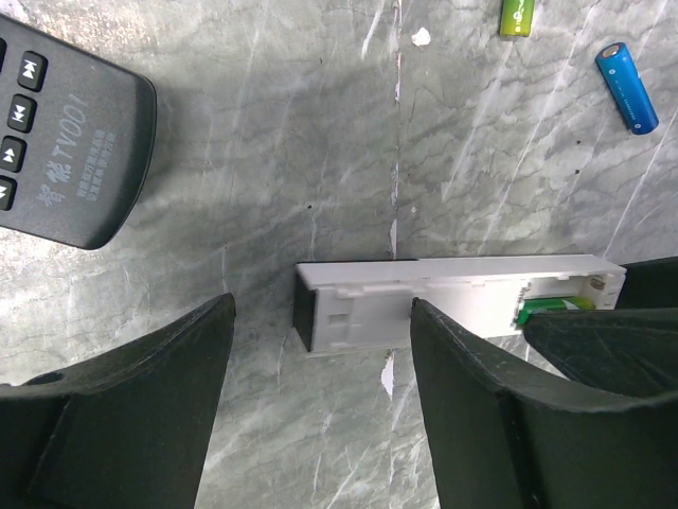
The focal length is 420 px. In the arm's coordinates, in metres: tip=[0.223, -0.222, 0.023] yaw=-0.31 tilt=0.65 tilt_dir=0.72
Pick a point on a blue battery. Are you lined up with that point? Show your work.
Blue battery: pixel (616, 63)
Going straight down, the gripper lands at: (321, 306)
Error right in the picture ≈ 0.124 m
Error up in the picture ≈ 0.085 m
Picture right, in the arm's axes = (cos(yaw), sin(yaw)) = (cos(-0.31), sin(-0.31)) = (0.952, -0.305)
Picture up, in the arm's axes = (-sin(yaw), cos(yaw)) = (0.305, 0.952)
Move = error right × picture right + error up × picture up = 0.124 × (0.952, -0.305) + 0.085 × (0.305, 0.952) = (0.144, 0.043) m
Target = tip + move = (0.223, -0.222) + (0.144, 0.043) = (0.367, -0.179) m
Distance to move = √(0.144² + 0.043²) = 0.150 m
Lined up (within 0.02 m)? 0.150 ≥ 0.02, so no
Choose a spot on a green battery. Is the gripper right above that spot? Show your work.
Green battery: pixel (512, 18)
Going straight down, the gripper lands at: (321, 306)
Error right in the picture ≈ 0.073 m
Error up in the picture ≈ 0.098 m
Picture right, in the arm's axes = (cos(yaw), sin(yaw)) = (cos(-0.31), sin(-0.31)) = (0.952, -0.305)
Picture up, in the arm's axes = (-sin(yaw), cos(yaw)) = (0.305, 0.952)
Move = error right × picture right + error up × picture up = 0.073 × (0.952, -0.305) + 0.098 × (0.305, 0.952) = (0.099, 0.071) m
Target = tip + move = (0.223, -0.222) + (0.099, 0.071) = (0.322, -0.151) m
Distance to move = √(0.099² + 0.071²) = 0.122 m
Lined up (within 0.02 m)? 0.122 ≥ 0.02, so no
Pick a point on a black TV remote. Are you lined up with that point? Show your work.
Black TV remote: pixel (78, 132)
Going straight down, the gripper lands at: (321, 306)
Error right in the picture ≈ -0.064 m
Error up in the picture ≈ 0.061 m
Picture right, in the arm's axes = (cos(yaw), sin(yaw)) = (cos(-0.31), sin(-0.31)) = (0.952, -0.305)
Picture up, in the arm's axes = (-sin(yaw), cos(yaw)) = (0.305, 0.952)
Move = error right × picture right + error up × picture up = -0.064 × (0.952, -0.305) + 0.061 × (0.305, 0.952) = (-0.042, 0.078) m
Target = tip + move = (0.223, -0.222) + (-0.042, 0.078) = (0.181, -0.144) m
Distance to move = √((-0.042)² + 0.078²) = 0.089 m
Lined up (within 0.02 m)? 0.089 ≥ 0.02, so no
